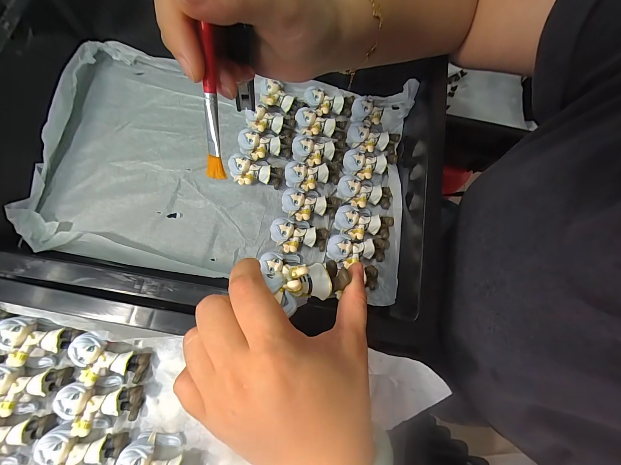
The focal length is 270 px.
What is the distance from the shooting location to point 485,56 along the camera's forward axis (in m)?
0.246

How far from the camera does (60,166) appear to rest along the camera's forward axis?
12.26 inches

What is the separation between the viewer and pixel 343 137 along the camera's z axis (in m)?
0.335

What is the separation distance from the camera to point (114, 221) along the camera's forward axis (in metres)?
0.301

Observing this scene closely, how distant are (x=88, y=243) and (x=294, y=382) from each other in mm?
290

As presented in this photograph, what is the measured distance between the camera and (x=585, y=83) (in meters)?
0.199

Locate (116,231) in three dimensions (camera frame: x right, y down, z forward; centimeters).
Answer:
(-21.9, -0.1, 29.9)

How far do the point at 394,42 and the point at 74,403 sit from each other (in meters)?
0.395

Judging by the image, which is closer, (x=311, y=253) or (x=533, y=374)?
(x=533, y=374)

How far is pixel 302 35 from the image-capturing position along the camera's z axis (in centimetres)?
13.4

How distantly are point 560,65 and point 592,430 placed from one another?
9.54 inches

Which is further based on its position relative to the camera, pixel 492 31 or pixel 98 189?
pixel 98 189

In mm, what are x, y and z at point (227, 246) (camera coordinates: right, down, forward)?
(-95, 16, 303)

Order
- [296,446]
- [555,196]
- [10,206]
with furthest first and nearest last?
[10,206] → [555,196] → [296,446]

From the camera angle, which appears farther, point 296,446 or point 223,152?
point 223,152

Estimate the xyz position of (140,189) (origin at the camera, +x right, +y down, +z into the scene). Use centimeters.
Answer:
(-20.0, -5.1, 31.2)

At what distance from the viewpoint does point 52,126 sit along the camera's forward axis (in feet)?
0.982

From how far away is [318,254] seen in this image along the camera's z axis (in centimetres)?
30.5

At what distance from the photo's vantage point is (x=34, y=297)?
199mm

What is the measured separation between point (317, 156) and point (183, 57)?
0.207m

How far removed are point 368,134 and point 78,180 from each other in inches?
13.62

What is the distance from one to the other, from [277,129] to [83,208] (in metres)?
0.240

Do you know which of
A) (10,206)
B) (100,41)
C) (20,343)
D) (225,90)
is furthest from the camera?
(100,41)
